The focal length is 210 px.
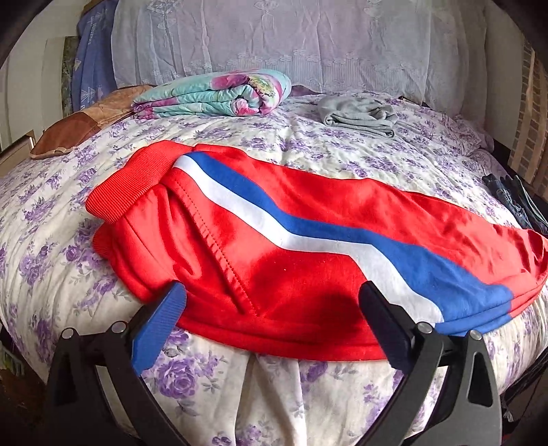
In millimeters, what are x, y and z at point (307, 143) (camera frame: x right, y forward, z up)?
(63, 360, 149)

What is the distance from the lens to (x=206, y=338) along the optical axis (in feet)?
0.306

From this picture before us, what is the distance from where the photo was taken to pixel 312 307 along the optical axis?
110 mm

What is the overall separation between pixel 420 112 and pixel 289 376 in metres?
0.957

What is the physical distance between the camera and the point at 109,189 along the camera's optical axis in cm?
10.3

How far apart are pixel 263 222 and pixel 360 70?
0.860 metres

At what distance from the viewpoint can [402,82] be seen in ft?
1.925

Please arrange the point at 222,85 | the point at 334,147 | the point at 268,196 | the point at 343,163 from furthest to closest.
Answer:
the point at 222,85 → the point at 334,147 → the point at 343,163 → the point at 268,196

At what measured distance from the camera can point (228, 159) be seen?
0.165m

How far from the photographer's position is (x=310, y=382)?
8.7cm

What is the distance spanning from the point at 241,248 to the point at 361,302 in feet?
0.256

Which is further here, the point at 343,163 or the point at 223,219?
the point at 343,163

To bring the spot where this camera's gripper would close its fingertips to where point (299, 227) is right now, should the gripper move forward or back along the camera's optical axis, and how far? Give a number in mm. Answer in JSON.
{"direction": "forward", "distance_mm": 35}

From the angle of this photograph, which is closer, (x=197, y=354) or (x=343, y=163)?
(x=197, y=354)

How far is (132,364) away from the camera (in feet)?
0.148

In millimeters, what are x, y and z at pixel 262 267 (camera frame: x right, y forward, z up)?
(-6, 129, -26)

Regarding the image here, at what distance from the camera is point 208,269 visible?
0.116 metres

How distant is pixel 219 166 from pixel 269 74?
57.9 cm

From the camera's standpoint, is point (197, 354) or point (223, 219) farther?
point (223, 219)

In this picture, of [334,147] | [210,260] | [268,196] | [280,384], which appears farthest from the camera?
[334,147]

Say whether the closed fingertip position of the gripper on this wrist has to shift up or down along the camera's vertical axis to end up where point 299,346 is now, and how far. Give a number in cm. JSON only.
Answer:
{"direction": "down", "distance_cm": 2.8}

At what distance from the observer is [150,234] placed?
0.329 feet

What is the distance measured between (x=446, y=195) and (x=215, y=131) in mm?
419

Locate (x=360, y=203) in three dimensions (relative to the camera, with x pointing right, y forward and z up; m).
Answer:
(0.084, 0.189, 0.021)

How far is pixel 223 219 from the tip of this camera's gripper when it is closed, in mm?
51

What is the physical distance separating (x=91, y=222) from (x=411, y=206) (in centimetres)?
32.9

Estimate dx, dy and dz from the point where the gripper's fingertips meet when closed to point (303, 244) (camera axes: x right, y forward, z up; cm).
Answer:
(2.3, 2.1, 2.1)
